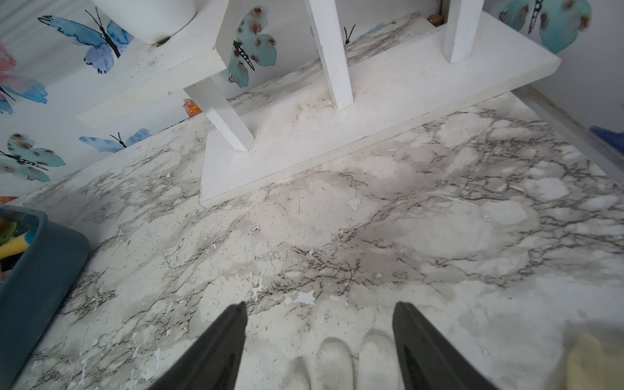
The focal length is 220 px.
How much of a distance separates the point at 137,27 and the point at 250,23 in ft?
0.711

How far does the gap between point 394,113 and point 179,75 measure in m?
0.233

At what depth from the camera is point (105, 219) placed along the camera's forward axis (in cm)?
38.1

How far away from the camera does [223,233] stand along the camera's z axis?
287mm

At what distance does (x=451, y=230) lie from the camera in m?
0.205

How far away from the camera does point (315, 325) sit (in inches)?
7.96

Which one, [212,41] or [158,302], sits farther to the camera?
[158,302]

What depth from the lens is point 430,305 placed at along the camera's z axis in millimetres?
183

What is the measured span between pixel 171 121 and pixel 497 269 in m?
0.606

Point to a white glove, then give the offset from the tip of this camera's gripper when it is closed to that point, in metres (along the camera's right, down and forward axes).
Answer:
(334, 357), offset (0.017, 0.076, 0.085)

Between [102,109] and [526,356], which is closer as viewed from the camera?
[526,356]

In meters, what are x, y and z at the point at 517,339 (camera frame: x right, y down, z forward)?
(0.148, 0.099, 0.158)

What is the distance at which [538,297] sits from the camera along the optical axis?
16.5 centimetres

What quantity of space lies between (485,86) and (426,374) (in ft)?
0.980

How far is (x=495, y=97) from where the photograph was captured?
0.259 meters

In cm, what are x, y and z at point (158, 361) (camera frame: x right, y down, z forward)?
(-16.4, 16.5, 23.0)

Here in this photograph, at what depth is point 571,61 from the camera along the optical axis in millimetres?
247

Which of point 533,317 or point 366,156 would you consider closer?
point 533,317
